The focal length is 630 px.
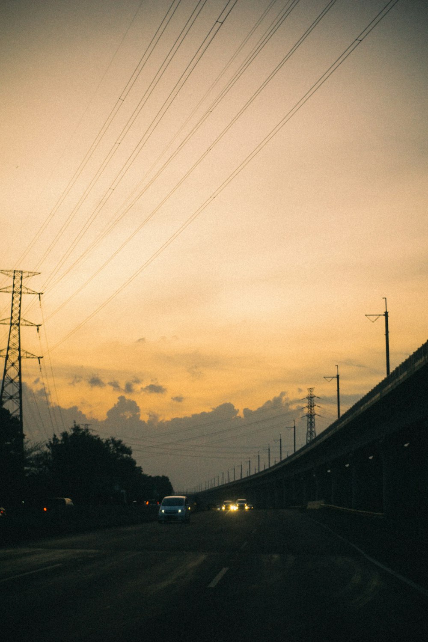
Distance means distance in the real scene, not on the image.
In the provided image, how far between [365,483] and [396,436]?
28.8 m

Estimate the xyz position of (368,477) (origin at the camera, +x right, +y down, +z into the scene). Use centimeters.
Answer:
(1910, 1931, 7756)

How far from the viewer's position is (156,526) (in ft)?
125

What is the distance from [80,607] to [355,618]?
4.35 m

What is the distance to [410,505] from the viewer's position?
164 ft

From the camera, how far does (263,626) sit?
873 cm

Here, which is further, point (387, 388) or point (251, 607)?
point (387, 388)

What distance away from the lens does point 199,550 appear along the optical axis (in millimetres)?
20203

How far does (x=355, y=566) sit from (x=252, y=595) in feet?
17.8

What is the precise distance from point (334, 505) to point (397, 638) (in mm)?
75126

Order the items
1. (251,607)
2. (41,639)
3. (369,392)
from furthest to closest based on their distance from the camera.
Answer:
1. (369,392)
2. (251,607)
3. (41,639)

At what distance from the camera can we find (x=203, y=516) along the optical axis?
58750 mm

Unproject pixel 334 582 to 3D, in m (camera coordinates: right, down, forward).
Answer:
(2.49, 5.41, 13.00)

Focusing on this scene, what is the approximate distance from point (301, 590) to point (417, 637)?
3961 mm

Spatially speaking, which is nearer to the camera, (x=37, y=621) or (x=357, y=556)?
(x=37, y=621)

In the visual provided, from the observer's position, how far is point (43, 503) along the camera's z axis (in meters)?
51.1

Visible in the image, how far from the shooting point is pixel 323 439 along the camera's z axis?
230 ft

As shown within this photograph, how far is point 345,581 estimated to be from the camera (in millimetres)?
13242

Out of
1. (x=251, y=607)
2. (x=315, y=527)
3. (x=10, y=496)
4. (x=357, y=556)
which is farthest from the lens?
(x=10, y=496)

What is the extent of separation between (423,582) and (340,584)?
5.79ft

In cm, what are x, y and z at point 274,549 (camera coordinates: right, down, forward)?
(199, 751, 2066)

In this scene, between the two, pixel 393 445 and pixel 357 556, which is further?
pixel 393 445

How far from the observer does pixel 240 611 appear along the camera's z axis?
9.84 metres
